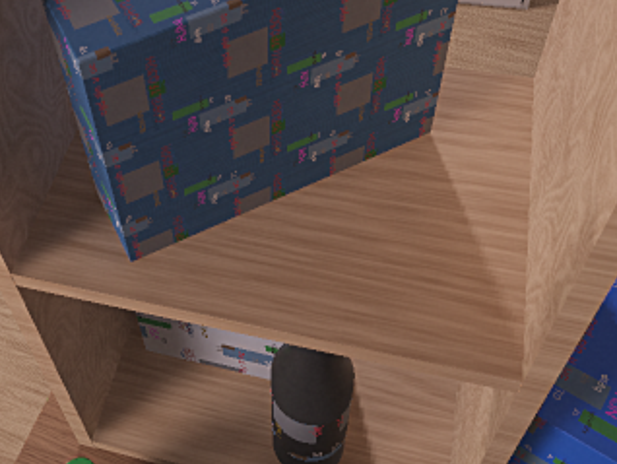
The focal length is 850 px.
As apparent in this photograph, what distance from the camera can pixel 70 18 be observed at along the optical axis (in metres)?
0.382

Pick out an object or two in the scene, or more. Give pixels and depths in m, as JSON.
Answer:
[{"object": "bottle", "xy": [309, 408], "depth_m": 0.617}, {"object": "box", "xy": [243, 72], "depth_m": 0.430}]

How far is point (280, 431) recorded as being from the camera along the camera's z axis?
0.681m

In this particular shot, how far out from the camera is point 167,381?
77.4 cm

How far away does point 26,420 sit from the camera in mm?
1664

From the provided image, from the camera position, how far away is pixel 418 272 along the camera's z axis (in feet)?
1.688

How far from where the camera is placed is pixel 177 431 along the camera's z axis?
2.461 feet

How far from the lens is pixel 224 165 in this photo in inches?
19.02

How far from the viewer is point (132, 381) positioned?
0.773m
